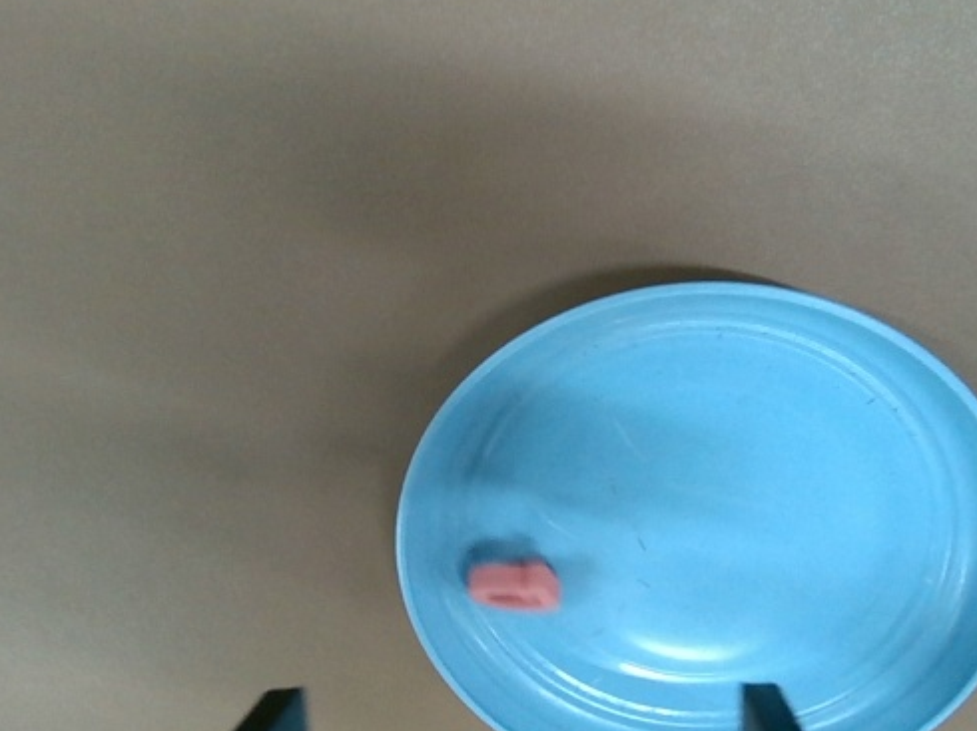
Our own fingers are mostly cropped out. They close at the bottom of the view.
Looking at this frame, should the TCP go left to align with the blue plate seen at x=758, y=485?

No.

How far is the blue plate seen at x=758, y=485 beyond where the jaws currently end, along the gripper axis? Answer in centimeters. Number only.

9.1

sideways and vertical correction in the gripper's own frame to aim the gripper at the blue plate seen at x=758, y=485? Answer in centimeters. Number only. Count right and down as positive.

[7.1, -2.9]

